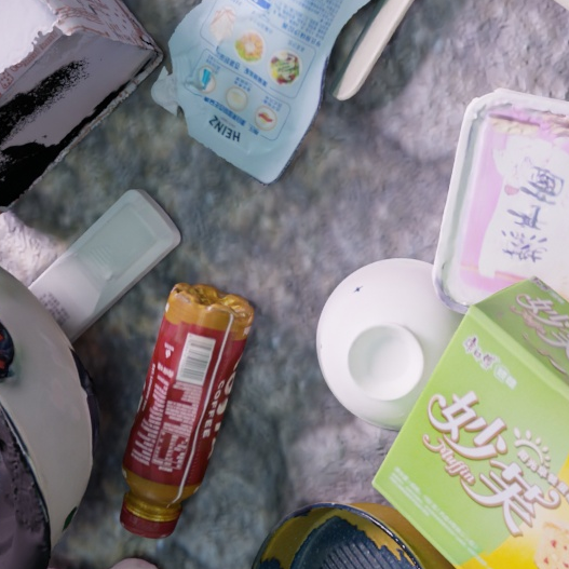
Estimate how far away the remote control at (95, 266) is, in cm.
68.8
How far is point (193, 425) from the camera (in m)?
0.649
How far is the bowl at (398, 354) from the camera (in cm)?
64.0
